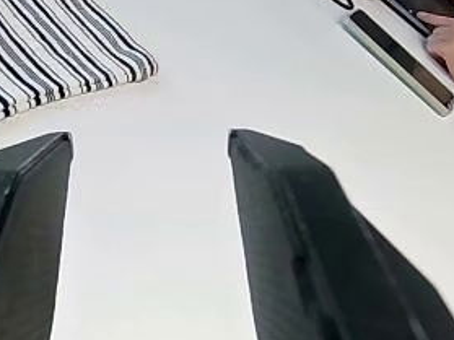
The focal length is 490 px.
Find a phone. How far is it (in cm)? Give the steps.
Position in the image: (360, 26)
Opposite edges: (348, 15), (452, 109)
Size in pixels = √((452 − 348)² + (109 − 15)²) = 140 px
Physical size ≈ 14.5 cm
Depth = focal length × physical size ÷ size in pixels = 490 × 14.5 ÷ 140 = 50.8 cm
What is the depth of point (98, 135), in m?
0.255
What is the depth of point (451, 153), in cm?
46.2
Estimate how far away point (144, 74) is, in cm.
30.4
